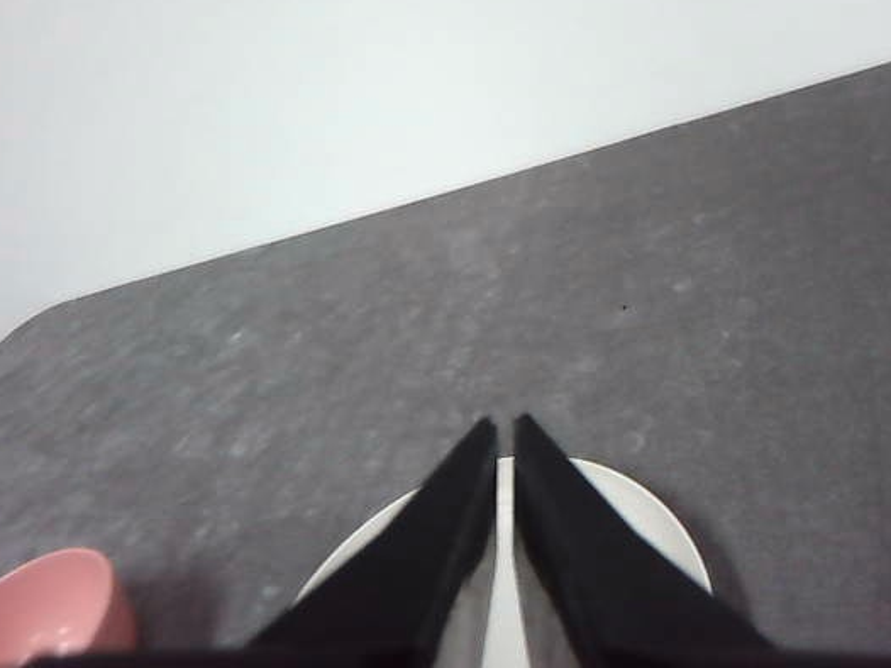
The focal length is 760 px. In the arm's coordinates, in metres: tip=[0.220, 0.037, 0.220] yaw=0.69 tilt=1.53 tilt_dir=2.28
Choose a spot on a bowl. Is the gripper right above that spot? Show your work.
Bowl: pixel (39, 607)
Spot straight below the gripper: below the image
Gap right in the image: about -0.335 m
Gap up in the image: about 0.202 m
Image right, in the arm's axes = (cos(yaw), sin(yaw)) = (cos(0.69), sin(0.69)) = (0.771, 0.637)
Image up, in the arm's axes = (-sin(yaw), cos(yaw)) = (-0.637, 0.771)
Move = gap right * image right + gap up * image up = -0.335 * (0.771, 0.637) + 0.202 * (-0.637, 0.771) = (-0.387, -0.058) m
New position = tip + move = (0.220, 0.037) + (-0.387, -0.058) = (-0.167, -0.021) m
Distance to move = sqrt((-0.387)^2 + (-0.058)^2) = 0.391 m
Lined up (within 0.02 m)? 0.391 >= 0.02, so no
